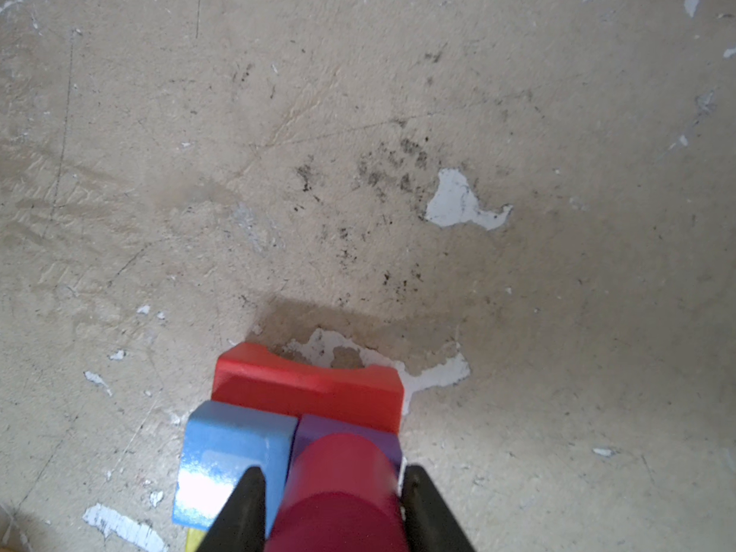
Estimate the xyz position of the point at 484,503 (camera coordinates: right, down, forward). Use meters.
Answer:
(0.042, 0.079, 0.158)

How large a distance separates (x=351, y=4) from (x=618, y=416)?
7.02 inches

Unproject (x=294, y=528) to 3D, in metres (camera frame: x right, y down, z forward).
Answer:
(-0.015, 0.047, 0.080)

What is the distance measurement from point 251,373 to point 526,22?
157mm

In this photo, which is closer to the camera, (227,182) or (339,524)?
(339,524)

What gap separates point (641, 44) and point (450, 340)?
12.7cm

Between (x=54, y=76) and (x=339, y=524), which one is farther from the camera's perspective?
(x=54, y=76)

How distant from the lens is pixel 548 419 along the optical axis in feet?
0.521

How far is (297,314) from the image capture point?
15.5cm

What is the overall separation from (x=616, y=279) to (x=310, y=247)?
0.115 metres

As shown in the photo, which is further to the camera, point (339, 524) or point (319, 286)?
point (319, 286)

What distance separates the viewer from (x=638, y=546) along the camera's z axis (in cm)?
16.0

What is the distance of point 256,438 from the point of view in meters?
0.110

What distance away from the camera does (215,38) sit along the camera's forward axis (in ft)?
0.499

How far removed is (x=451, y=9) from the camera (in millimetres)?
156

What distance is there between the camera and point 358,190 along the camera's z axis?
15.5 centimetres

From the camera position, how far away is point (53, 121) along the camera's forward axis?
0.492 ft

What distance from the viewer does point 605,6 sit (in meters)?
0.158

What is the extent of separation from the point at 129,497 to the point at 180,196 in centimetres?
11.4

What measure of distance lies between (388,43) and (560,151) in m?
0.076

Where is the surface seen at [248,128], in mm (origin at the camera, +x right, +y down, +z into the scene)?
(-48, -55, 153)
